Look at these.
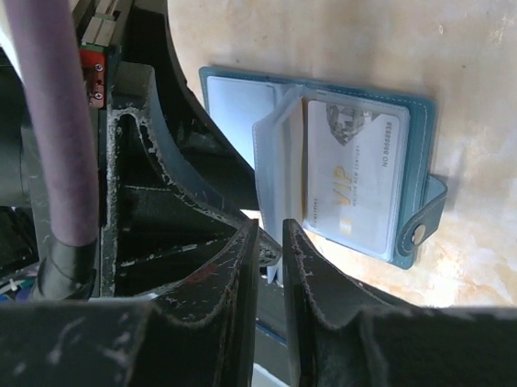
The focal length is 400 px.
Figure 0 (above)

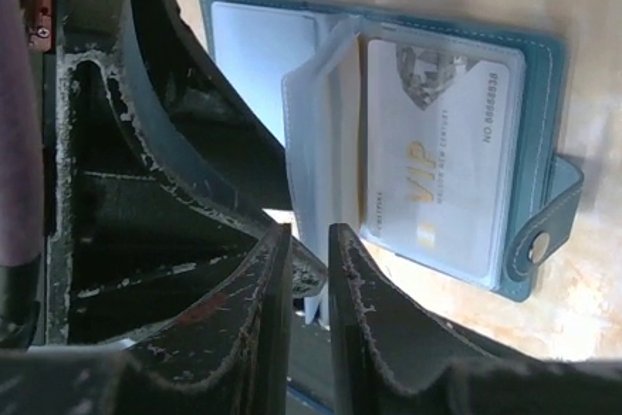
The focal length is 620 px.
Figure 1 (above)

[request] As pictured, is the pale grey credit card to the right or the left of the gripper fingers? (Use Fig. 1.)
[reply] right
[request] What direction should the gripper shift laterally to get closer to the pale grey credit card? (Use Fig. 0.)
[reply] right
